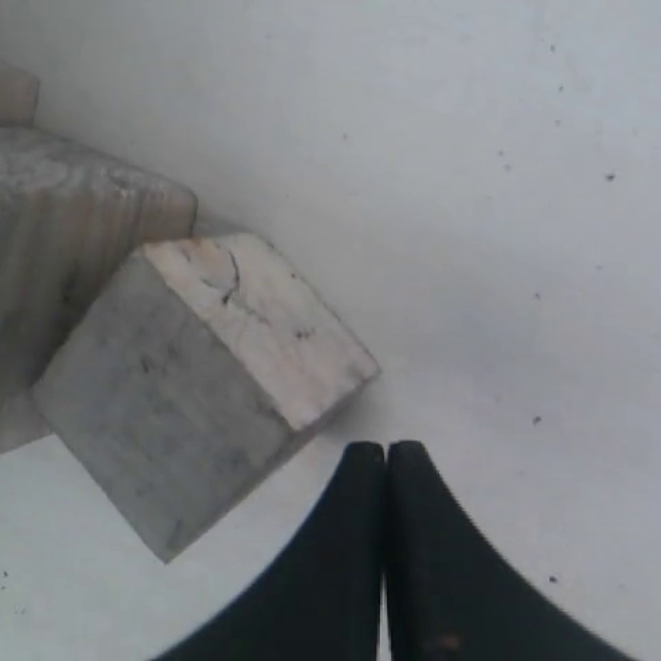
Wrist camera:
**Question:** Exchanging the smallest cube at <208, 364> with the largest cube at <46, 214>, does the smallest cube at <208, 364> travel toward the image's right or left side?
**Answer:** left

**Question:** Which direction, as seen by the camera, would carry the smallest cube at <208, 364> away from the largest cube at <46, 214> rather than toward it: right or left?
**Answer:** right

